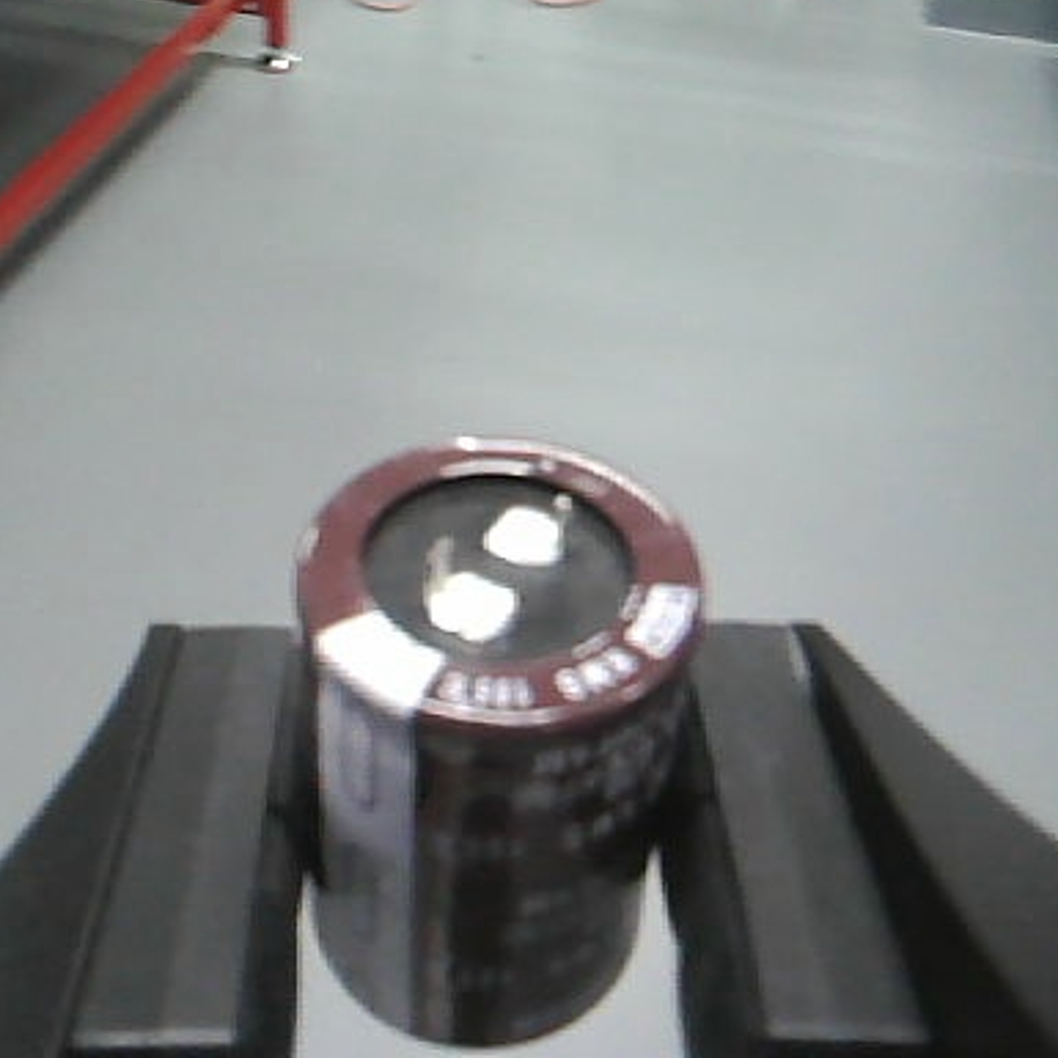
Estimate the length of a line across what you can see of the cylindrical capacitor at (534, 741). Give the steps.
Actual span ≈ 2.9 cm
Opposite edges: (317, 741), (671, 741)
Apparent span = 671 - 317 = 354 px
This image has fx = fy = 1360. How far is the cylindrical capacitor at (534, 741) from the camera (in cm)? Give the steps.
Depth = focal length * actual span / apparent span = 1360 * 2.9 / 354 = 11.1 cm
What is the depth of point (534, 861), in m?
0.112
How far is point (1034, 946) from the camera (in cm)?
8.1
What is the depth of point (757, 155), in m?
2.458
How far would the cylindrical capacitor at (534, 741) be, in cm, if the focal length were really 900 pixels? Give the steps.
Depth = focal length * actual span / apparent span = 900 * 2.9 / 354 = 7.4 cm
